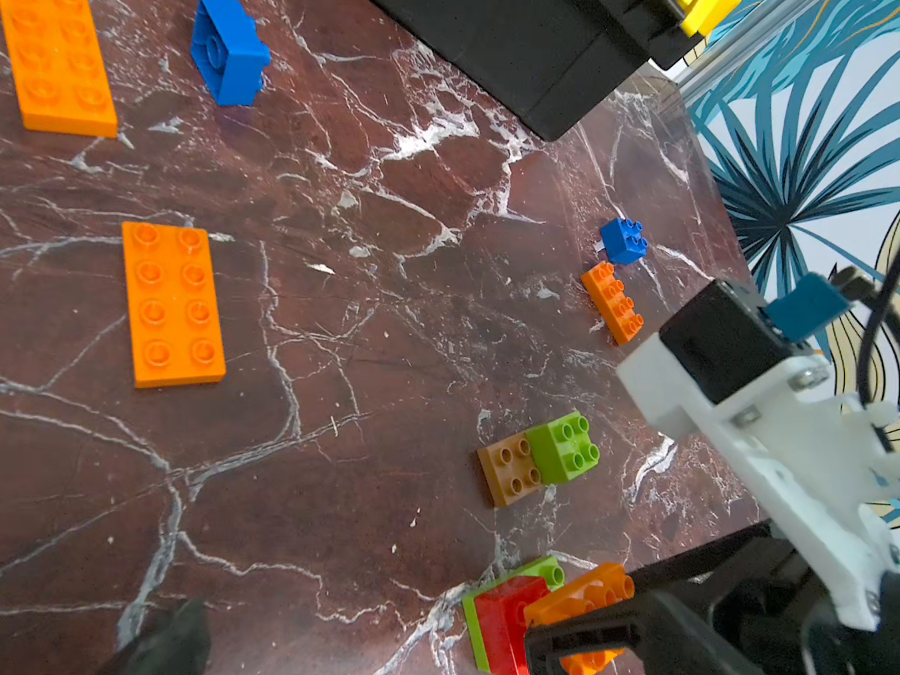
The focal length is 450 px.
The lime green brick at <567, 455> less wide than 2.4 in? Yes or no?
yes
